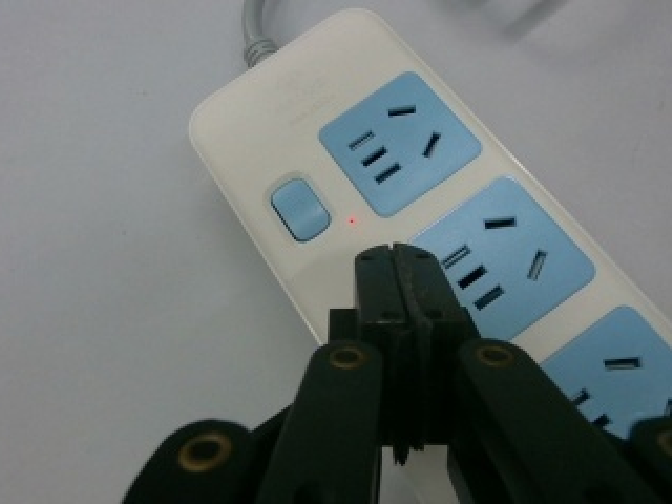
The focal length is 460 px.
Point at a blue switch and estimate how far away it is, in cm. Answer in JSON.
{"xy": [299, 211], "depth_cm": 12.5}
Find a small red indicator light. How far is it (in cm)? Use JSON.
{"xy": [351, 221], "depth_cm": 12.2}
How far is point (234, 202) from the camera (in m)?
0.13
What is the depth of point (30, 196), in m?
0.17
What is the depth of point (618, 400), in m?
0.10
